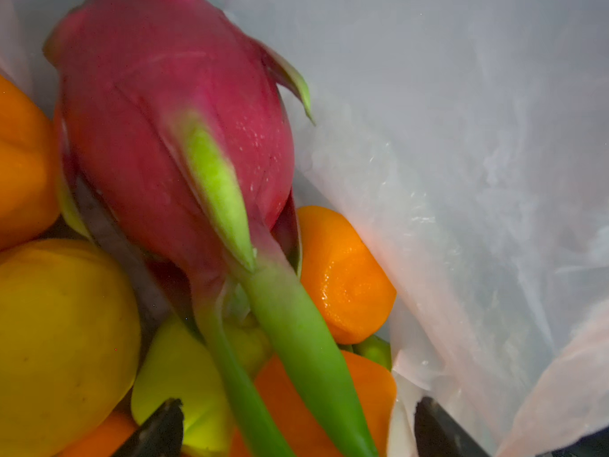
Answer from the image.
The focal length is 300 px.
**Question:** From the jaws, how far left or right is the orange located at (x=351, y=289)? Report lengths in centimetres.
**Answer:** right by 2.5

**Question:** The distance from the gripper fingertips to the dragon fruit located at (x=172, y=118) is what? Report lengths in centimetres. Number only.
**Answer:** 9.2

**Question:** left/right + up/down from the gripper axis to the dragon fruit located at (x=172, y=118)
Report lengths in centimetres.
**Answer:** left by 3.5, up by 7.9

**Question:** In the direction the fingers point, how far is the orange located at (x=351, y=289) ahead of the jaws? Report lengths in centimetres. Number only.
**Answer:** 5.6

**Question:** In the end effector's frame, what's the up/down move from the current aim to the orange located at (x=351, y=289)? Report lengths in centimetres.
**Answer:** up by 0.7

